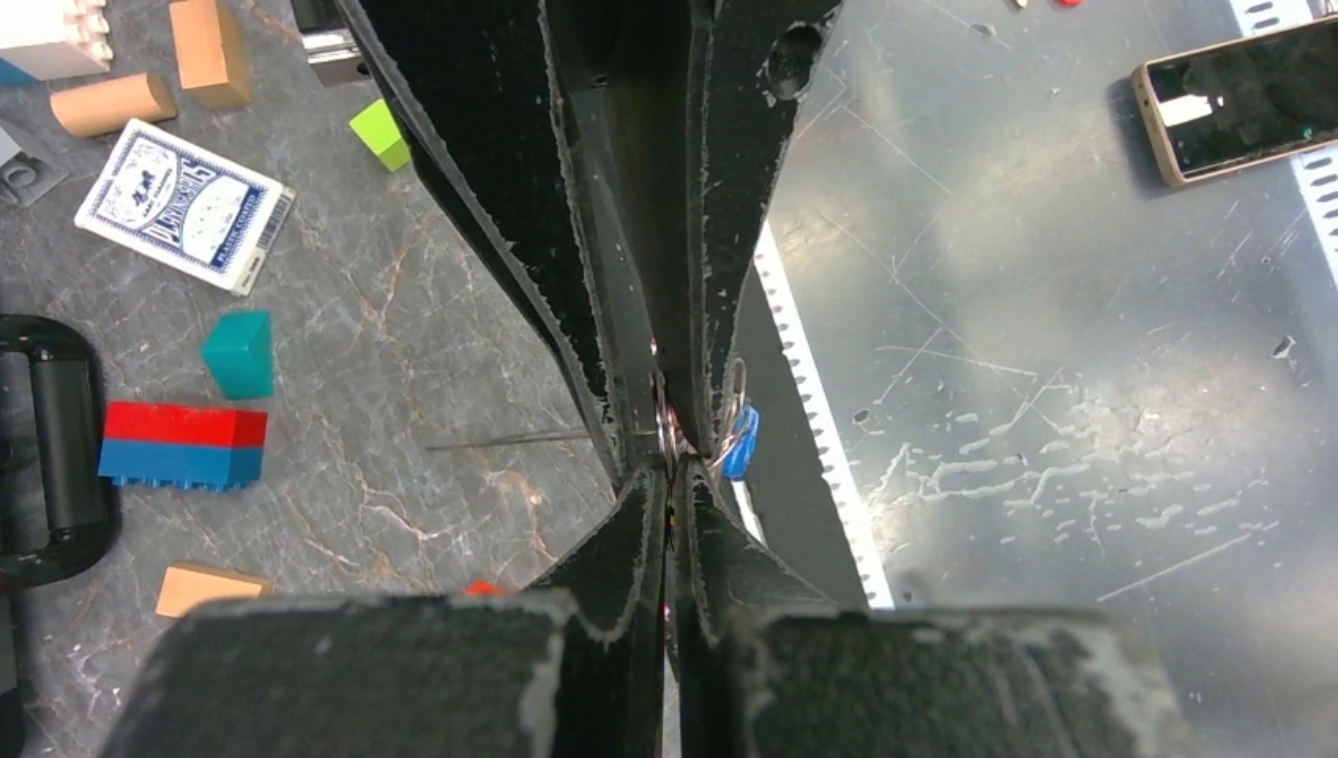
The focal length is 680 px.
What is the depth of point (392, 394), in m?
0.384
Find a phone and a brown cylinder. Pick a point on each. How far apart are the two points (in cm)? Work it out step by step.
Phone: at (1237, 98), depth ~ 41.6 cm
Brown cylinder: at (95, 109), depth ~ 36.6 cm
Difference across the image ~ 66.1 cm
Depth difference = 41.6 - 36.6 = 5.0 cm
Straight-line distance = sqrt(difference across the image**2 + depth difference**2) = sqrt(66.1**2 + 5.0**2) = 66.3 cm
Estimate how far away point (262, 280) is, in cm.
38.4
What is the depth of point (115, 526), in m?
0.365
